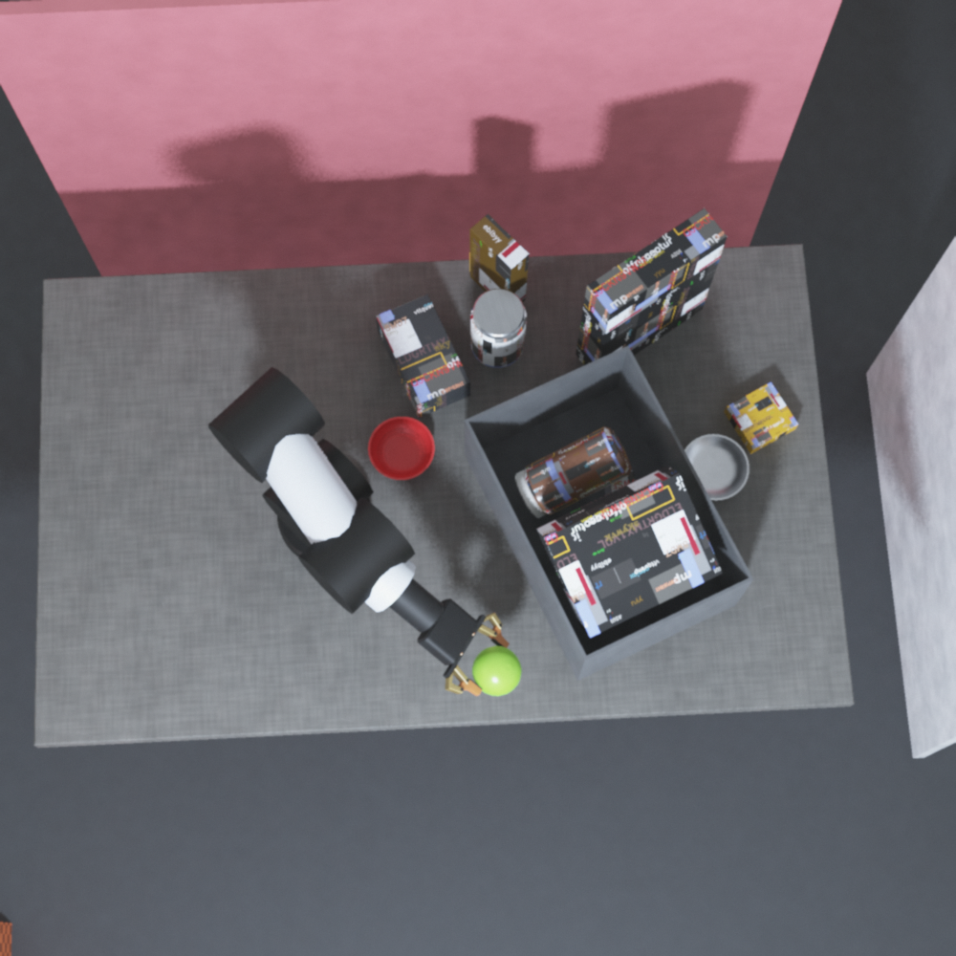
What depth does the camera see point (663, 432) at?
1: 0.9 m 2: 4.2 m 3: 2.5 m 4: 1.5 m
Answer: 3
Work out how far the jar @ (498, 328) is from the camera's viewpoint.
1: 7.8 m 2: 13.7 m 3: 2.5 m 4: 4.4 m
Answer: 3
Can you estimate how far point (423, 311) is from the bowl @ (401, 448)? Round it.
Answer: 0.2 m.
